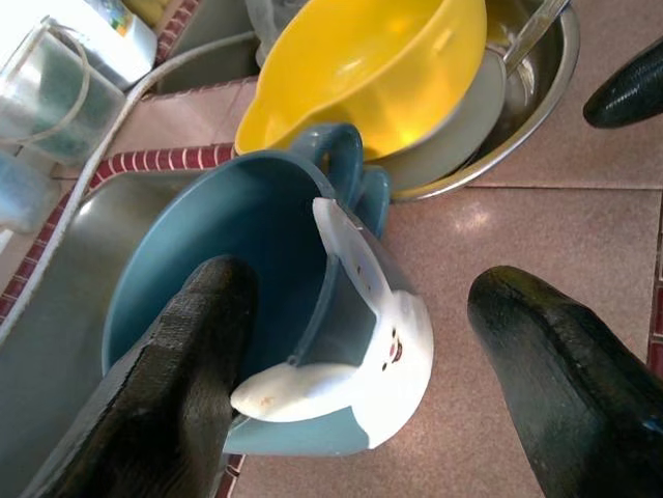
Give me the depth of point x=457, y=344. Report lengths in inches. I'd estimate 6.5in.
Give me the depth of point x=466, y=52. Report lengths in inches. I'd estimate 6.3in.
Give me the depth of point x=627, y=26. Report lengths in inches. I'd estimate 7.6in.
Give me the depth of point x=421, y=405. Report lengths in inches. I'd estimate 6.4in.
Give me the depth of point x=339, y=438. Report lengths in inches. I'd estimate 4.0in.
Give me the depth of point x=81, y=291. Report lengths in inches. I'd estimate 16.8in.
